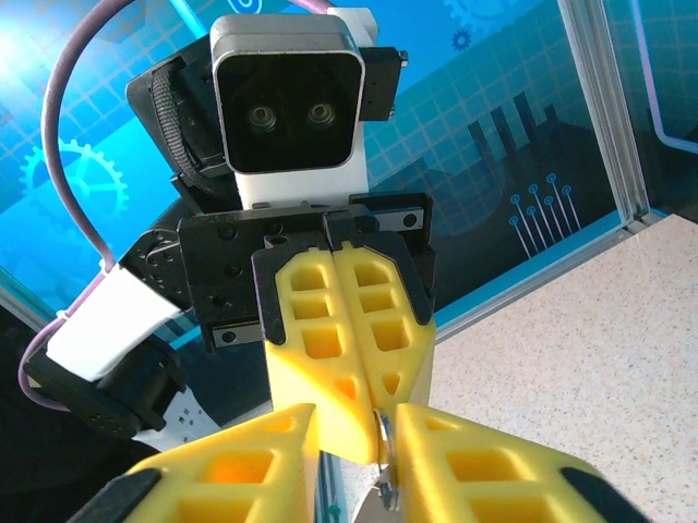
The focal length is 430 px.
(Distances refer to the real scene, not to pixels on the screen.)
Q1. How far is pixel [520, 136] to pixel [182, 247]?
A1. Approximately 717 mm.

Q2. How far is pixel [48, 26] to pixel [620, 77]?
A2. Approximately 845 mm.

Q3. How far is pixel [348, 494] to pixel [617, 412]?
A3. Approximately 399 mm.

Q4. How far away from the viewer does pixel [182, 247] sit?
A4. Approximately 152 mm.

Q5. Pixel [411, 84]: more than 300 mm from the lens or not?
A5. Yes.

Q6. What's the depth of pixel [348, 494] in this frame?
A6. Approximately 654 mm.

